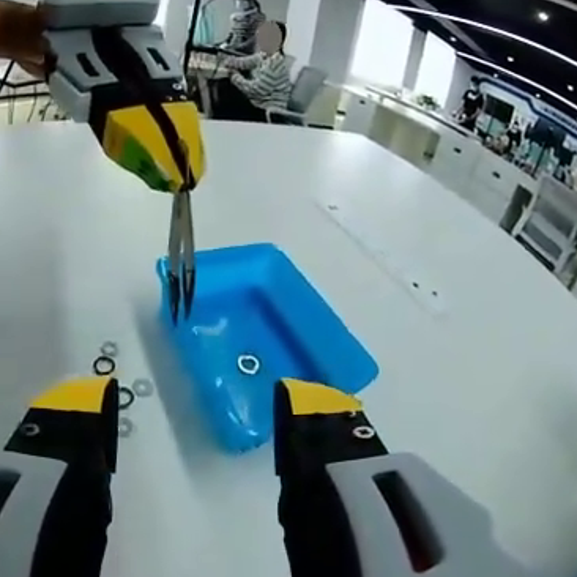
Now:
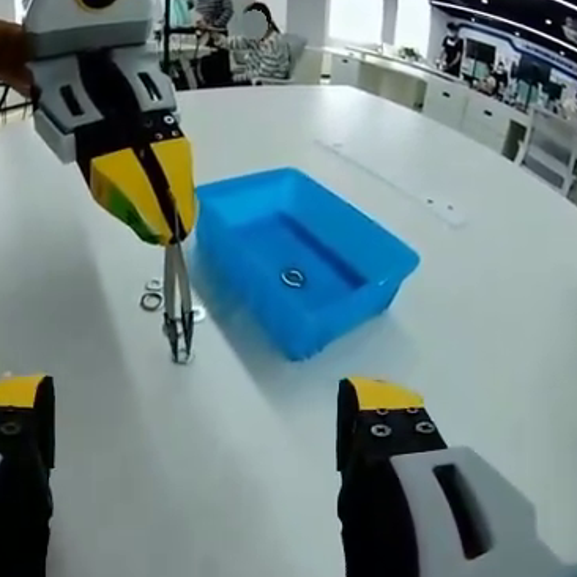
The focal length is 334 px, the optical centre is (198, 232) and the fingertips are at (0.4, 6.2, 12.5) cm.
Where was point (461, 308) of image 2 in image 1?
[417, 413]
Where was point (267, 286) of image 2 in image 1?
[220, 370]
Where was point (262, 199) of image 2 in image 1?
[237, 272]
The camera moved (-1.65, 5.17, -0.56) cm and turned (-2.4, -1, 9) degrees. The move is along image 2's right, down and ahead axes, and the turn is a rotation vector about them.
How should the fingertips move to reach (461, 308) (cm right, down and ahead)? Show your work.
Same point in image 1: (417, 413)
Lens distortion: too large to triangulate
Depth ≈ 23.2 cm
Right of the camera ≈ 24.2 cm
Down from the camera ≈ 7.0 cm
Offset = (right, down, depth) - fingertips = (24.2, 7.0, 23.2) - (0.4, 6.2, 12.5) = (23.8, 0.8, 10.7) cm
Between the fingers? no
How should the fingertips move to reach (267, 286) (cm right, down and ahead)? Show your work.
Same point in image 1: (220, 370)
Lens distortion: too large to triangulate
Depth ≈ 20.9 cm
Right of the camera = (x - centre x) * depth / focal length = (267 - 198) * 20.9 / 334 = 4.3 cm
Down from the camera = (y - centre y) * depth / focal length = (286 - 232) * 20.9 / 334 = 3.4 cm
Offset = (right, down, depth) - fingertips = (4.3, 3.4, 20.9) - (0.4, 6.2, 12.5) = (3.9, -2.8, 8.4) cm
Between the fingers? no
